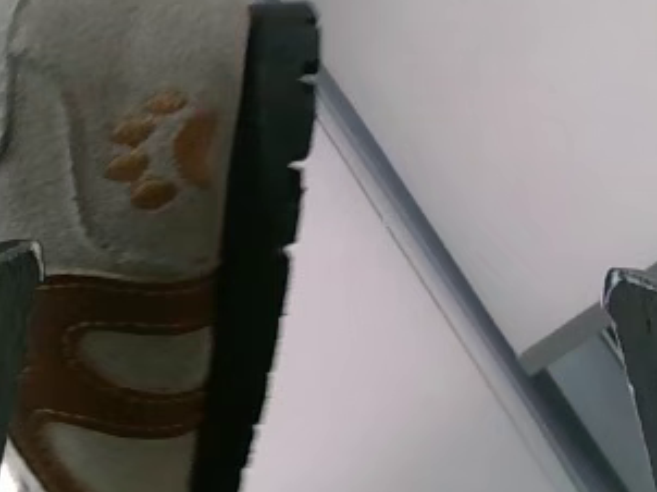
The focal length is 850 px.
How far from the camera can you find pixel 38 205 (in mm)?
128

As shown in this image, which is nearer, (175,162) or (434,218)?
(175,162)

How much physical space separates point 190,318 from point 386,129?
0.961m

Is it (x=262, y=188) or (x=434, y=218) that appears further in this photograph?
(x=434, y=218)

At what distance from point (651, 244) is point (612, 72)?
183 mm

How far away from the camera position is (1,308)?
92mm

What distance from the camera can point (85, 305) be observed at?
0.130 metres

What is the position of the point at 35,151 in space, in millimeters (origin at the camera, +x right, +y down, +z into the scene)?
(-45, -14, 127)

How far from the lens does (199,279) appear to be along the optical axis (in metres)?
0.131

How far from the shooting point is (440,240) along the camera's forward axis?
41.46 inches

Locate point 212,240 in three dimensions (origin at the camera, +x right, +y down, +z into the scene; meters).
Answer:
(-0.018, -0.001, 0.129)

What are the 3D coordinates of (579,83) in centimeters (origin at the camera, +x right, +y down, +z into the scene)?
(26.6, -17.2, 91.9)

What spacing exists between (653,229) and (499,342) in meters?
0.225

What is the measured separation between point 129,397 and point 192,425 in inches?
0.44

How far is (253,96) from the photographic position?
129 mm

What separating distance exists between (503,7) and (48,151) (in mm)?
895

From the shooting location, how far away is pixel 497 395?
3.384 feet

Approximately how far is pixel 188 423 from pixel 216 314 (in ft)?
0.061

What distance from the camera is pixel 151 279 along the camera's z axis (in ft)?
0.424

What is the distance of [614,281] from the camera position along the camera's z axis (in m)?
0.110
